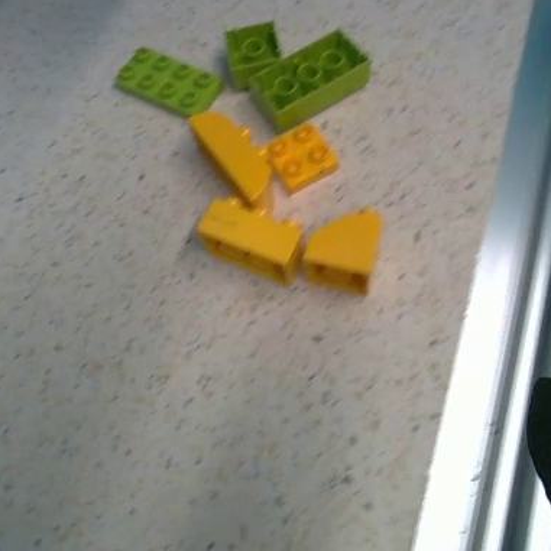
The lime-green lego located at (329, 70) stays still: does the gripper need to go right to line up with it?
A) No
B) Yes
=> B) Yes
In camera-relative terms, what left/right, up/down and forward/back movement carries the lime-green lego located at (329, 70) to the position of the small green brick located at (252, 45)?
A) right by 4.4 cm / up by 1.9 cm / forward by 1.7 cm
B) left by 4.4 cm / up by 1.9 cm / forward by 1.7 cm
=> B) left by 4.4 cm / up by 1.9 cm / forward by 1.7 cm
